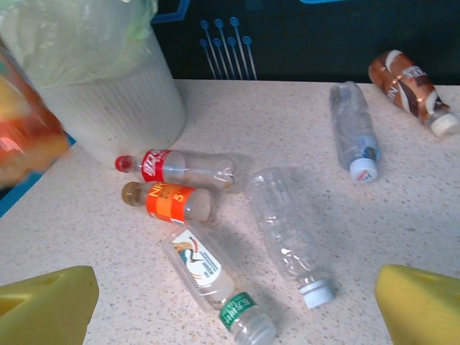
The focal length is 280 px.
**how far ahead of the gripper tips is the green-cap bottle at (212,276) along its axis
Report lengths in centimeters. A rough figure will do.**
The approach-axis offset between the TCP and the green-cap bottle at (212,276) is 15 cm.

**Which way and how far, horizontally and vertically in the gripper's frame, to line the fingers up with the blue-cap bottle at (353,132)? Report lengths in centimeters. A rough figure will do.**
To center the blue-cap bottle at (353,132) on the tool axis, the gripper moves 17 cm right and 5 cm down.

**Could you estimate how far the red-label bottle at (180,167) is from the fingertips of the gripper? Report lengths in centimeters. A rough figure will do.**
Measured from the fingertips, the red-label bottle at (180,167) is 36 cm away.

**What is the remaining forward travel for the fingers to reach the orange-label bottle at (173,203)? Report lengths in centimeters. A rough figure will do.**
For the fingertips to be even with the orange-label bottle at (173,203), the arm must advance 26 cm.

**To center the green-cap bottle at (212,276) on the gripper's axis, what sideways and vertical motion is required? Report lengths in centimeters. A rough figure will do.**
To line the gripper up with the green-cap bottle at (212,276) in its own frame, it should move 2 cm left and 16 cm down.

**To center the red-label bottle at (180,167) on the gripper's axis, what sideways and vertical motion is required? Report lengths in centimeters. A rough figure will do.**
To line the gripper up with the red-label bottle at (180,167) in its own frame, it should move 8 cm left and 11 cm down.

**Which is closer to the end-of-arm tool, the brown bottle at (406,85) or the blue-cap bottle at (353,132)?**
From the fingertips, the nearer of the brown bottle at (406,85) and the blue-cap bottle at (353,132) is the blue-cap bottle.

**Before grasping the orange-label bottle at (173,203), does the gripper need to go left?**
yes

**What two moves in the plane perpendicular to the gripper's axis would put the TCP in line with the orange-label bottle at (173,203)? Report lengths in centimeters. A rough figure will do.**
The alignment correction needed for the orange-label bottle at (173,203) in gripper coordinates is 8 cm left and 13 cm down.

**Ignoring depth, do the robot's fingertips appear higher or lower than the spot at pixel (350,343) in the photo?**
The robot's fingertips are higher in the photo.

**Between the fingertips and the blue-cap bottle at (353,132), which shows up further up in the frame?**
In the frame, the blue-cap bottle at (353,132) appears further up.

